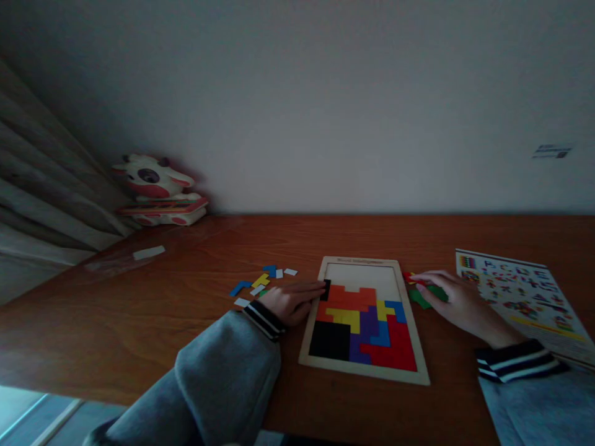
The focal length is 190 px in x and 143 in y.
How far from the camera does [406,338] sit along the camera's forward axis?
283 mm

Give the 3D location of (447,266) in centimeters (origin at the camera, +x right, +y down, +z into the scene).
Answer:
(34.2, 13.1, 40.0)

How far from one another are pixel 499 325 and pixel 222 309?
45.0cm

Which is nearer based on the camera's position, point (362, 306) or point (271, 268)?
point (362, 306)

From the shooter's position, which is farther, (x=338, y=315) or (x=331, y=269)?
(x=331, y=269)

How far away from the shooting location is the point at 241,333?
0.286 m

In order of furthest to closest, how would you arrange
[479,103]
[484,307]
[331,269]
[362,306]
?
[479,103]
[331,269]
[362,306]
[484,307]

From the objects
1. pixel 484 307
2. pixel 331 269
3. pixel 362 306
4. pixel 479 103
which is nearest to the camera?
pixel 484 307

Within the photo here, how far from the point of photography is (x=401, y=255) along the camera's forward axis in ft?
1.469

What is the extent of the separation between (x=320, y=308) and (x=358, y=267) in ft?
0.472

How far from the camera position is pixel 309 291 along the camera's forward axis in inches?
14.10

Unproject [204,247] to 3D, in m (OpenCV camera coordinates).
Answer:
(-0.266, 0.096, 0.597)

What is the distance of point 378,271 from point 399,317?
12.3 centimetres

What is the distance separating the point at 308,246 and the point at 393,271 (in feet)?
0.753

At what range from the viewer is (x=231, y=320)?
0.299 metres

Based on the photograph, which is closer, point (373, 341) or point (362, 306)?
point (373, 341)

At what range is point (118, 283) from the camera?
51.9 cm

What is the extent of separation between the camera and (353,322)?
1.046 feet

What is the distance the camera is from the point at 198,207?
71.8cm

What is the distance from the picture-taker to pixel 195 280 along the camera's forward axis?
47.9 cm

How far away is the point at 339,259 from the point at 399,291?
6.12 inches

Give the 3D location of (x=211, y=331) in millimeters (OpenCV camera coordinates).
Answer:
(-122, 209, 297)

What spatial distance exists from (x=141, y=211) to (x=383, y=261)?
0.792m
